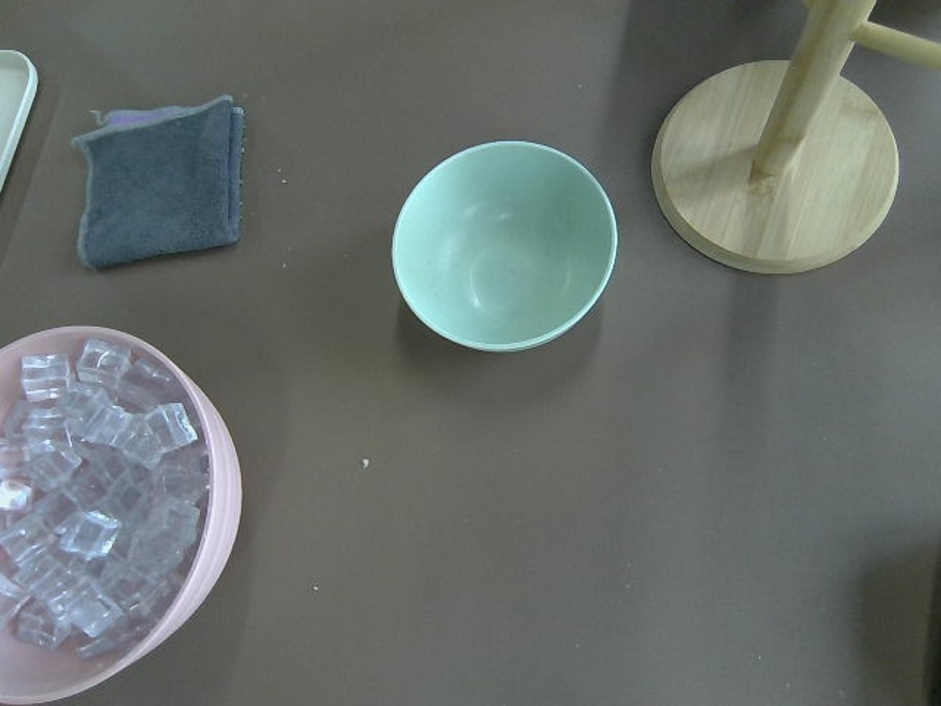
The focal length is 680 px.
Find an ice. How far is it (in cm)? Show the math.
Position in the image: (47, 374)
Edges: (44, 354), (48, 398)
Size in pixels = √((48 - 44)² + (398 - 354)²) = 44 px
True size ≈ 2.6 cm
Distance from the camera = focal length · true size / size in pixels = 680 · 2.6 / 44 = 40.2 cm
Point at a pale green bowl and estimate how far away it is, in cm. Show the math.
Position in the image: (505, 241)
Edges: (427, 323), (583, 167)
Size in pixels = √((583 - 427)² + (323 - 167)²) = 221 px
True size ≈ 13.3 cm
Distance from the camera = focal length · true size / size in pixels = 680 · 13.3 / 221 = 40.9 cm
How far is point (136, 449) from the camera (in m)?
0.395
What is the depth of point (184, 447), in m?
0.390
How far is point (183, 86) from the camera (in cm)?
55.3
